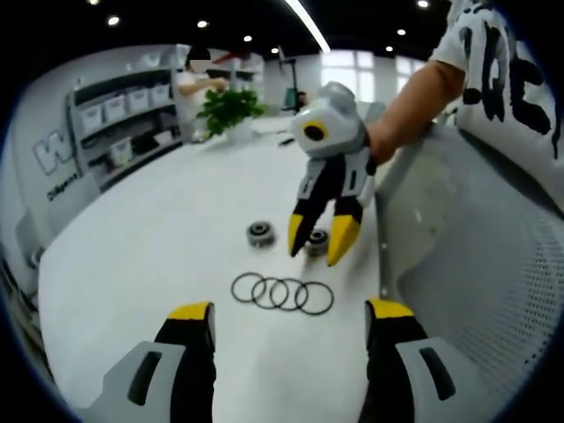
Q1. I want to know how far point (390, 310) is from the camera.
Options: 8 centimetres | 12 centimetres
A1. 8 centimetres

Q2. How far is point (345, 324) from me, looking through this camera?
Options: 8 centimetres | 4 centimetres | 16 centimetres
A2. 16 centimetres

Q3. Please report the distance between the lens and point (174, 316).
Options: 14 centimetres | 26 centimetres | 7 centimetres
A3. 7 centimetres

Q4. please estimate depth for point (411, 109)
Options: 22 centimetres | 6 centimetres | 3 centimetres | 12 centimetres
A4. 22 centimetres

